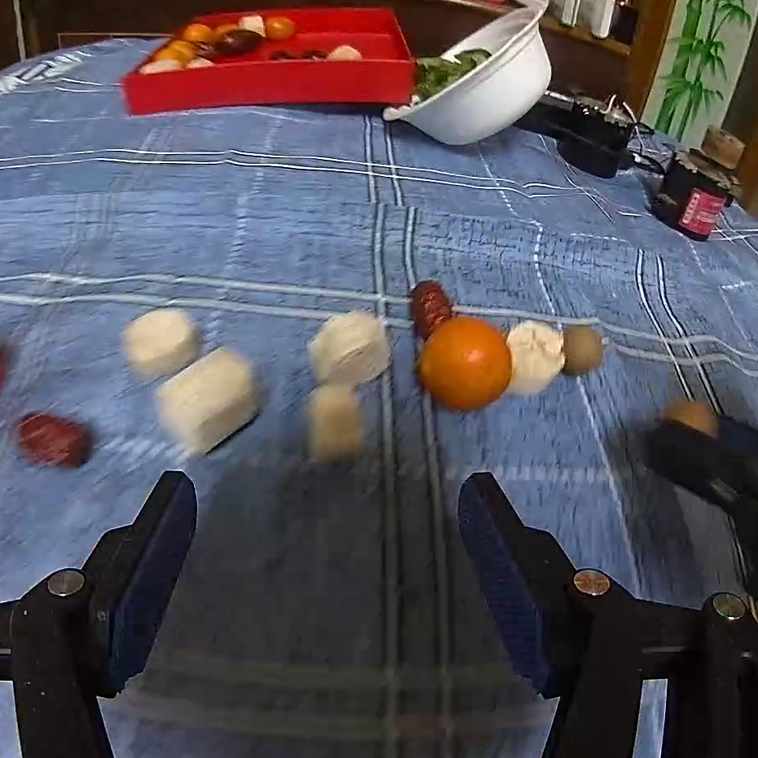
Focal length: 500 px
### Is the small beige cube at pixel (204, 403)'s width under 8 cm? Yes or no?
yes

### How long would a straight line from the white bowl at pixel (499, 90) to the beige rough chunk at pixel (349, 351) be, in centimetres? Digits only.
22.6

### the beige rough chunk at pixel (349, 351) how wide
(Unit: centimetres) Digits only.
2.8

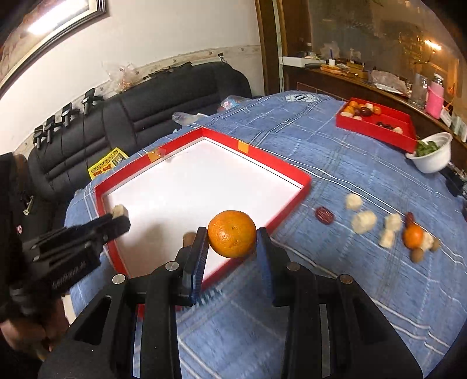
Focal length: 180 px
### Is the orange at pixel (231, 231)'s width under 2 cm? Yes or no?
no

### How long would a straight line from the red date at pixel (325, 216) to the orange at pixel (231, 231) be, in centimetres? Digits only.
14.8

